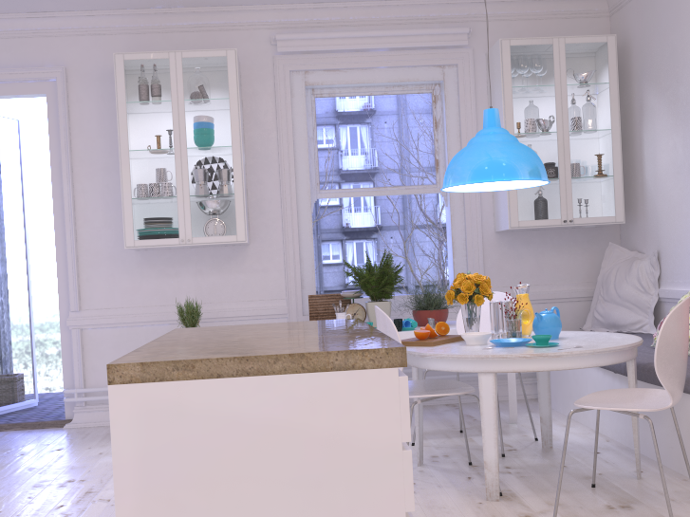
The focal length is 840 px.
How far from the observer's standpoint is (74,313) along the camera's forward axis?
5973mm

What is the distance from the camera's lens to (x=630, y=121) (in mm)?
6022

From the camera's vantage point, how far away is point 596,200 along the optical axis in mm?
5867

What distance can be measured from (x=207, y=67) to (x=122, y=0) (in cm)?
77

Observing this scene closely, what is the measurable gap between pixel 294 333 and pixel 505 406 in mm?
3766

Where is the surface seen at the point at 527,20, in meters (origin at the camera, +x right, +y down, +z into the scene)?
(1.34, -1.75, 6.26)

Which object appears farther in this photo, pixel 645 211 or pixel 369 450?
pixel 645 211

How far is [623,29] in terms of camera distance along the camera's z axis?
609 cm

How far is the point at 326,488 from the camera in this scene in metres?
1.84

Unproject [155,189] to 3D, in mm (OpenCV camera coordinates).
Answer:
(-1272, -463, 5645)

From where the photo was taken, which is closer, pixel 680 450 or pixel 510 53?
pixel 680 450

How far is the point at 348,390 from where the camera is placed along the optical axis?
1843 mm

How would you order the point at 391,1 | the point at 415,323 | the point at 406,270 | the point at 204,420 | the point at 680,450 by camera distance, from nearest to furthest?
the point at 204,420 < the point at 680,450 < the point at 415,323 < the point at 391,1 < the point at 406,270

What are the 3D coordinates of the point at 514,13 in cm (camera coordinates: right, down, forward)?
(124, -179, 624)

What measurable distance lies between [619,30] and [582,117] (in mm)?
799

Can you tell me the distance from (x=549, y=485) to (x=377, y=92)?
3.46m

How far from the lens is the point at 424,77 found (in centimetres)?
623

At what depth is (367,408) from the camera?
1846 millimetres

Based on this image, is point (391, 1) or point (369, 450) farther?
point (391, 1)

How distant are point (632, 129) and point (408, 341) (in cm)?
289

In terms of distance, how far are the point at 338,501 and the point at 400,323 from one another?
332 cm

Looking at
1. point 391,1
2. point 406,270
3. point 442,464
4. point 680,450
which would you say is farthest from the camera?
point 406,270

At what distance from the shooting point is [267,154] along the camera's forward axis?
20.0 feet
